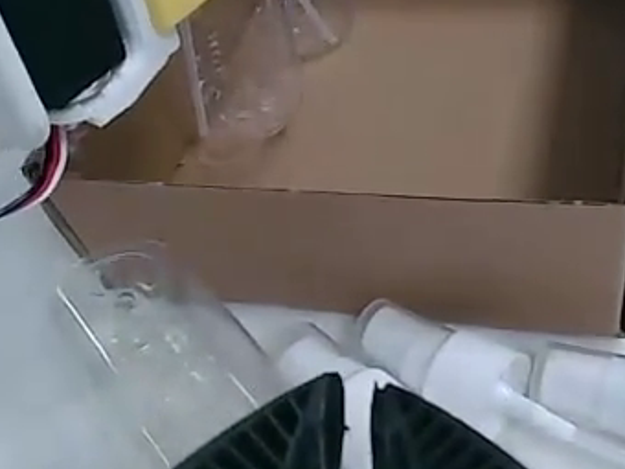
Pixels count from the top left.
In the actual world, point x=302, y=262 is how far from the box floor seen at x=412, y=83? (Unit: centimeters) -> ~12.5 centimetres
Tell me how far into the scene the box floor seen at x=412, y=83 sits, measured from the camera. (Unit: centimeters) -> ~35.7 centimetres
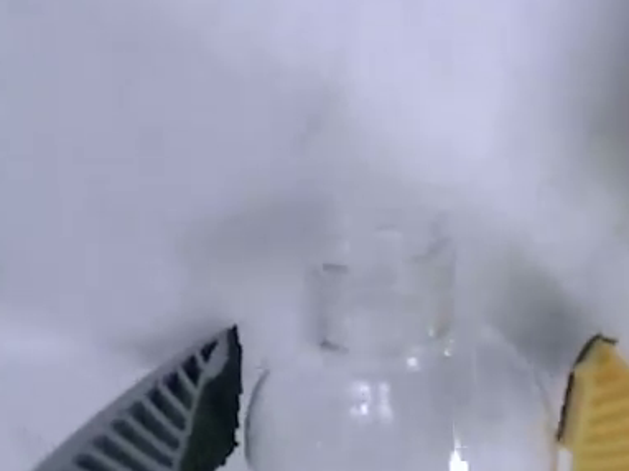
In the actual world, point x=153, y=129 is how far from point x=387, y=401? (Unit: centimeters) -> ~5.4 centimetres
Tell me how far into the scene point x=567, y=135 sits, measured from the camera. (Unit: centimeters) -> ~10.7 centimetres
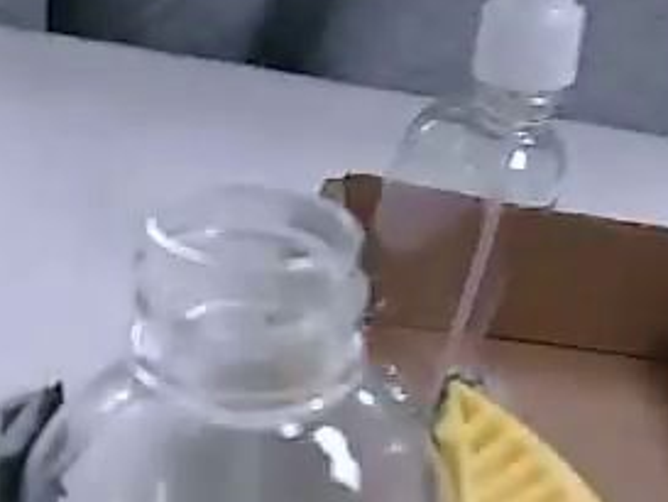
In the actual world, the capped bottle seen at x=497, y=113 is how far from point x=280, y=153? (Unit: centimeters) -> ~24.1 centimetres
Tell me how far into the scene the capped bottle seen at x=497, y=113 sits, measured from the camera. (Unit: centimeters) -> ~29.0 centimetres
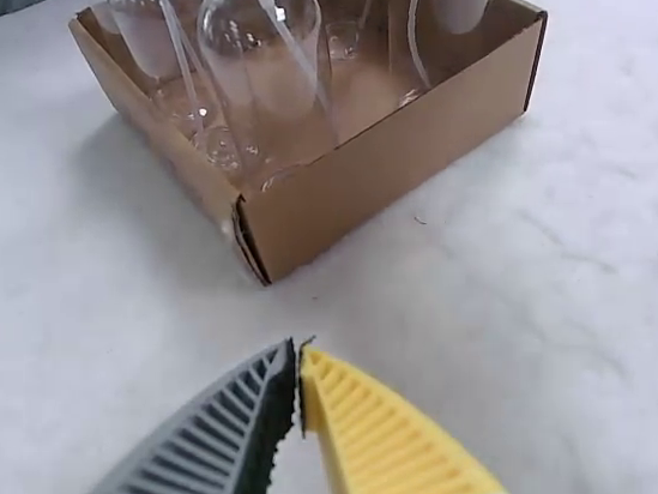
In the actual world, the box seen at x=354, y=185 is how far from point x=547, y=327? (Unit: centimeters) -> ~8.9 centimetres
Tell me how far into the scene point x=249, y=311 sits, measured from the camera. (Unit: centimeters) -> ~21.6 centimetres
